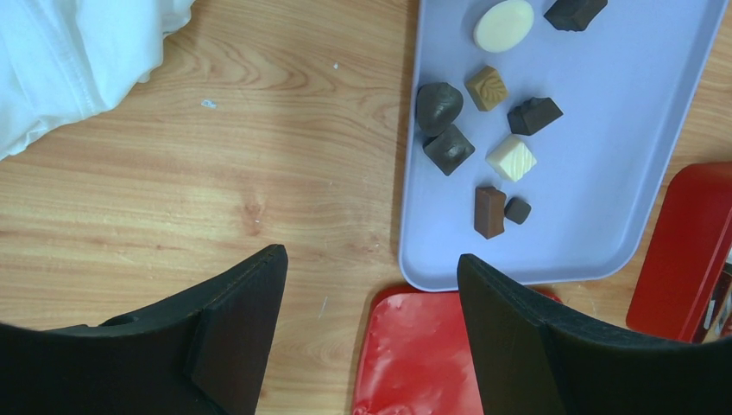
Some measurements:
Question: Could you tell me how far apart the spot at pixel column 459, row 315 and the spot at pixel column 373, row 59 really are? Round it.
Answer: Approximately 0.23 m

Question: Is the spot at pixel column 459, row 315 at a shallower depth than the spot at pixel column 590, row 62?
Answer: No

Question: Please estimate how far the spot at pixel column 44, row 378 lies from the spot at pixel column 550, row 111. Round it.
Answer: Approximately 0.27 m

